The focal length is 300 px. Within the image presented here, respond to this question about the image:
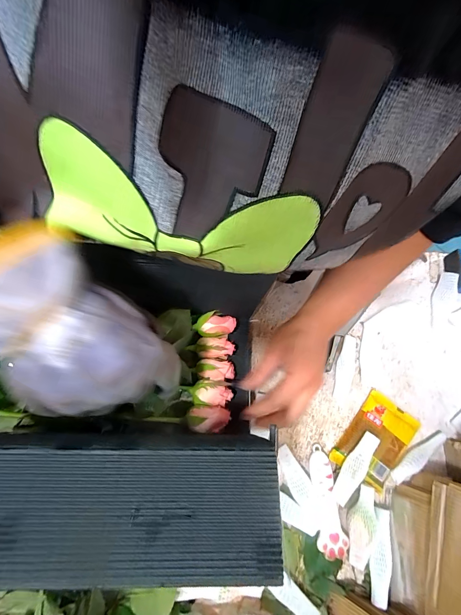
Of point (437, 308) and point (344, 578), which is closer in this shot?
point (344, 578)

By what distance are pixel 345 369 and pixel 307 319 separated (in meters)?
0.137

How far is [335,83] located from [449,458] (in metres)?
0.464

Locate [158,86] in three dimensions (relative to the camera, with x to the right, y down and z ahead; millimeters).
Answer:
(-29, -89, 119)

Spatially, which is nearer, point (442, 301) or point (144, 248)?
point (144, 248)

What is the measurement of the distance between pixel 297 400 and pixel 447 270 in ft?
1.123

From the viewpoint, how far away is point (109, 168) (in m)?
0.137

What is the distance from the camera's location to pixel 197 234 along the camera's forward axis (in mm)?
159

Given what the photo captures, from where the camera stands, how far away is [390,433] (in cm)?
37.8

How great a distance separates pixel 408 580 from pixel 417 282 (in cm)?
37.7

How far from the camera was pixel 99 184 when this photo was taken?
0.147 meters

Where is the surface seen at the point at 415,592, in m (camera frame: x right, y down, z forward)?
(0.196, 0.301, 0.313)

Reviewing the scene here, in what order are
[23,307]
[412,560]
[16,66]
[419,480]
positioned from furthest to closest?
[419,480], [412,560], [23,307], [16,66]

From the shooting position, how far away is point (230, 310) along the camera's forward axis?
0.371 metres

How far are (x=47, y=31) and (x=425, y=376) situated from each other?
510 mm

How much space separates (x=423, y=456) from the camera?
14.84 inches

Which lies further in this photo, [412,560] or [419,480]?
[419,480]

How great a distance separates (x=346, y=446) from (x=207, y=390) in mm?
198

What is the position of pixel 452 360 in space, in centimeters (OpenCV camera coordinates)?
(32.3, 7.7, 43.1)

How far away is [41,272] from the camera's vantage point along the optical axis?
0.516 feet

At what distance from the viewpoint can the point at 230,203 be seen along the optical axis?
14.5 centimetres

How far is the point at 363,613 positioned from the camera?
0.315 metres

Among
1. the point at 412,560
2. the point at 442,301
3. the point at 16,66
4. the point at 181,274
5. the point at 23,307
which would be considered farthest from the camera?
the point at 442,301
